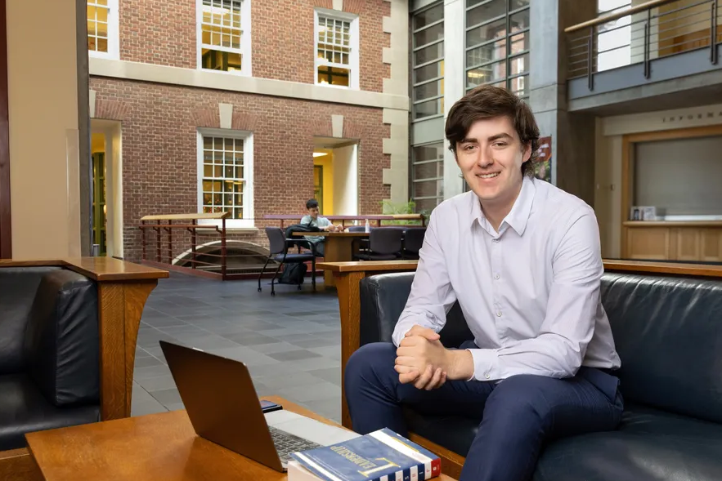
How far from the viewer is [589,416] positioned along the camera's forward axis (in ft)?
5.14

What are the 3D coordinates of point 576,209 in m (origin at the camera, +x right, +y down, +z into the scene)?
(0.57, -0.08, 1.73)

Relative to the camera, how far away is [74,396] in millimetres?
2003

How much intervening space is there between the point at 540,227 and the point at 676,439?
2.01 feet

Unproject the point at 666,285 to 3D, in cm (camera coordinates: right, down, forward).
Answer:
(90, 13, 191)

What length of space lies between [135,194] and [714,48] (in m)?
9.19

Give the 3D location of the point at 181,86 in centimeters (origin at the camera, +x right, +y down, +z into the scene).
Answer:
(-319, -274, 1197)

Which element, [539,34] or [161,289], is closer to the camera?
[161,289]

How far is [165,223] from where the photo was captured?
39.2 feet

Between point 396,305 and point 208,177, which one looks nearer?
point 396,305

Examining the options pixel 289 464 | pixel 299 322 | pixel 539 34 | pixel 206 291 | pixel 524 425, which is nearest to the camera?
pixel 289 464

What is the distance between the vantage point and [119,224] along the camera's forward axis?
1164 cm

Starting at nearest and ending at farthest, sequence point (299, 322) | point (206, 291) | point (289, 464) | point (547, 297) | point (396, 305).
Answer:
point (289, 464) → point (547, 297) → point (396, 305) → point (299, 322) → point (206, 291)

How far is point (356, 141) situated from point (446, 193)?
2201 millimetres

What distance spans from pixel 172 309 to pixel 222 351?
227 cm

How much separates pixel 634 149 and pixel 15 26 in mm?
11059

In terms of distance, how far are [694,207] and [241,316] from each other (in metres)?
8.84

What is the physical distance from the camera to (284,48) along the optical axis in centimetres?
1284

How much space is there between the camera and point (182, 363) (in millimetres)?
1330

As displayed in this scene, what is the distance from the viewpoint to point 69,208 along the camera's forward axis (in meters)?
3.70

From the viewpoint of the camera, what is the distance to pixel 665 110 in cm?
1121

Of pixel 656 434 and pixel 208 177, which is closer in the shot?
pixel 656 434

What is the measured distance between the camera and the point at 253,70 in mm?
12561
